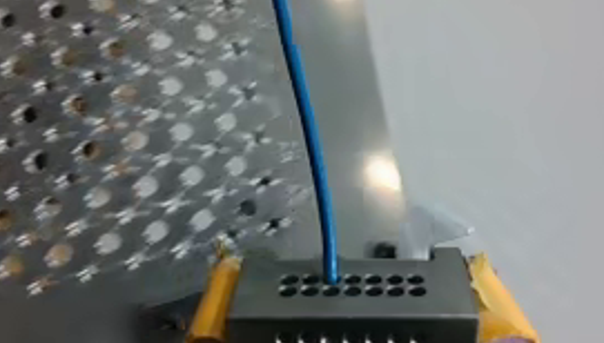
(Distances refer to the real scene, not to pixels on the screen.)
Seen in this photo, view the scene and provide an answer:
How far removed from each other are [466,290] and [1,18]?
0.251 metres

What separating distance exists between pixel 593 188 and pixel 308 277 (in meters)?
0.278

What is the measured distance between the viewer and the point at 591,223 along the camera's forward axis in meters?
0.347

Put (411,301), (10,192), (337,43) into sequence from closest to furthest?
1. (411,301)
2. (10,192)
3. (337,43)

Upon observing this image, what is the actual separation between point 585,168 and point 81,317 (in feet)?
0.841

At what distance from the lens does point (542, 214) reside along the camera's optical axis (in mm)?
342

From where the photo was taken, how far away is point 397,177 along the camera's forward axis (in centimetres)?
31.4

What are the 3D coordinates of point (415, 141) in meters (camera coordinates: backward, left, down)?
(-0.329, -0.056, -0.015)

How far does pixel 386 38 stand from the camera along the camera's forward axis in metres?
0.322

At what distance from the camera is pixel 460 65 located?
331mm

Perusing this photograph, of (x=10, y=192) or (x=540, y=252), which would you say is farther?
(x=540, y=252)

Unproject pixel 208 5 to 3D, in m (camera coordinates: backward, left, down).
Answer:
(-0.300, 0.041, -0.073)

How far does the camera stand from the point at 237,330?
0.106 metres

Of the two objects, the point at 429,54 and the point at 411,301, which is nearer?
the point at 411,301

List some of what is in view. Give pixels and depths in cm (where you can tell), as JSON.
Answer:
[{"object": "black connector", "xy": [355, 297], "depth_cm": 10.9}, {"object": "blue cable", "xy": [306, 114]}]

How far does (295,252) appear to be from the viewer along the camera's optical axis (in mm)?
306

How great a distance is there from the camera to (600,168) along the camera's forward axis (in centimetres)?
34.7

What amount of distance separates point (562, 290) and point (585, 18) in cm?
14.2
